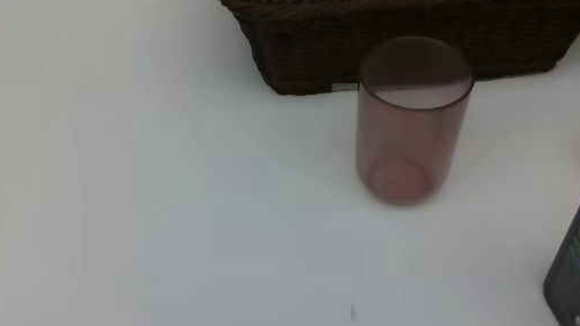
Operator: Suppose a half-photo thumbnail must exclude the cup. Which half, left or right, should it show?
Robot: left
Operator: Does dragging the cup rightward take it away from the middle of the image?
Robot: yes
